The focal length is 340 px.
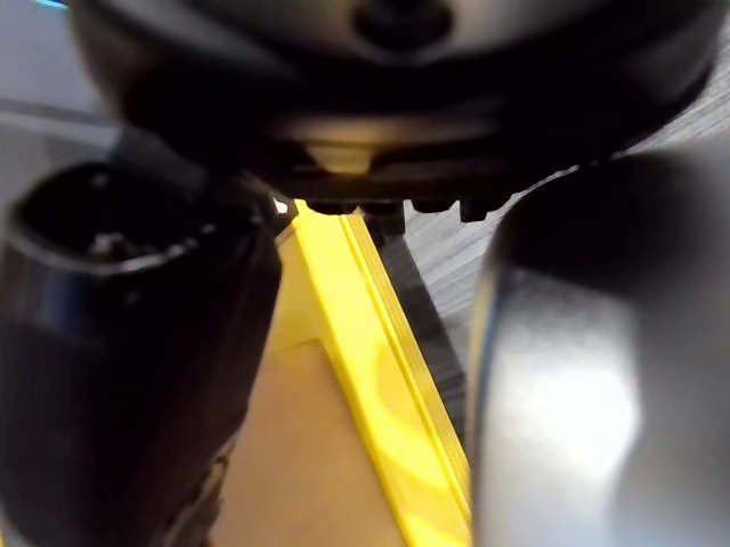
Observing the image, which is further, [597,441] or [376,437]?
[376,437]

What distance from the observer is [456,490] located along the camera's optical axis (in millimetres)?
608

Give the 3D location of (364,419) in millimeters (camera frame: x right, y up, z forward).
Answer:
(-16, -275, 685)

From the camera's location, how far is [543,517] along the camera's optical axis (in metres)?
0.048

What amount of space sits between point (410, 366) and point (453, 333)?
0.583 feet

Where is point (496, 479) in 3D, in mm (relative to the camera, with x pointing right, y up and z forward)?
(19, -31, 54)

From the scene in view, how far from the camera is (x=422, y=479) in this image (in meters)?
0.611

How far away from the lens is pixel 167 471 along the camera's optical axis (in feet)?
0.182

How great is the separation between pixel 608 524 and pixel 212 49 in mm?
76

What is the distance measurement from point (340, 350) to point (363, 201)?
0.633 meters

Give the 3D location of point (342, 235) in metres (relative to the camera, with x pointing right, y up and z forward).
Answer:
(-0.055, 0.086, 0.633)

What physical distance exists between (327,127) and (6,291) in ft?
0.151

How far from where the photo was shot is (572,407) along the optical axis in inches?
1.80

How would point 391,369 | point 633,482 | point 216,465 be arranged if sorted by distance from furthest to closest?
point 391,369, point 216,465, point 633,482

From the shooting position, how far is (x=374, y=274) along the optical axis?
0.660 meters

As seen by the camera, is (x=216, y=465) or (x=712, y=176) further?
(x=216, y=465)

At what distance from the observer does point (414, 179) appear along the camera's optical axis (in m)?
0.064

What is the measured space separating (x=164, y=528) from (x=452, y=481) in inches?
25.59

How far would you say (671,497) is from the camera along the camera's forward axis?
0.121 ft

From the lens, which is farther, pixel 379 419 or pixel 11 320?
pixel 379 419

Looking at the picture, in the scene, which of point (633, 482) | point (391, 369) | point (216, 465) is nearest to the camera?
point (633, 482)

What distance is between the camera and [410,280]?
82.5 cm

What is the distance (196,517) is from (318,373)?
26.04 inches
